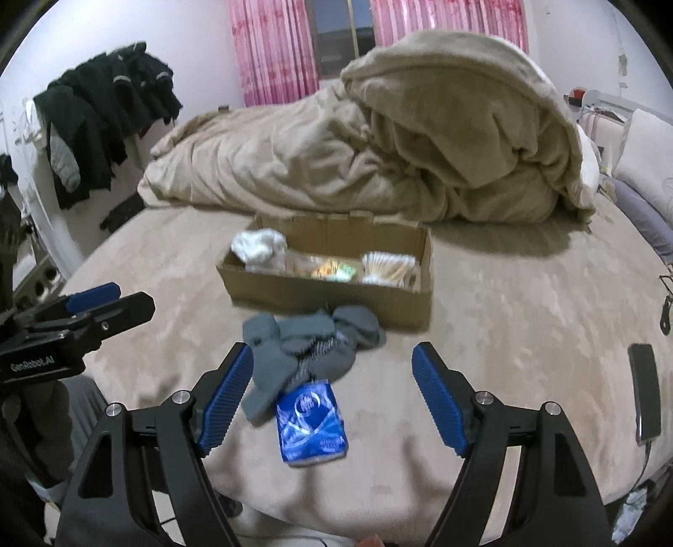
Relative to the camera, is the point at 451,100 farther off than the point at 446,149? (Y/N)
N
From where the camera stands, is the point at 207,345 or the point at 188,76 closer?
the point at 207,345
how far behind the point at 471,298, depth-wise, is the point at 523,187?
7.0 cm
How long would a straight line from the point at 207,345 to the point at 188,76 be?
266.3 cm
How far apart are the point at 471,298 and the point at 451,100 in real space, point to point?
26.3 cm
